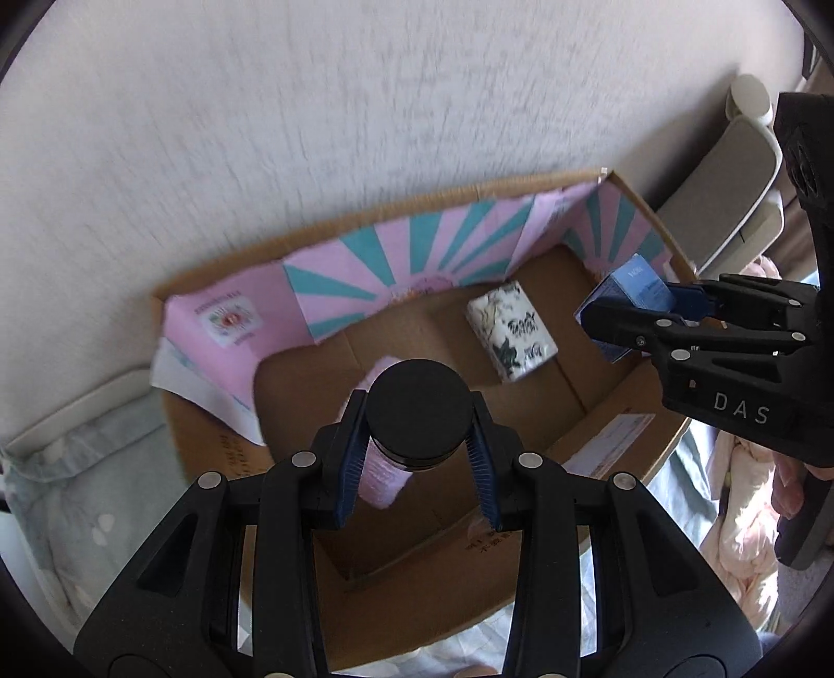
The black-lidded jar at 415,411 measures 0.03 m across.
The distance between the lens and the black-lidded jar at 415,411 is 0.10 m.
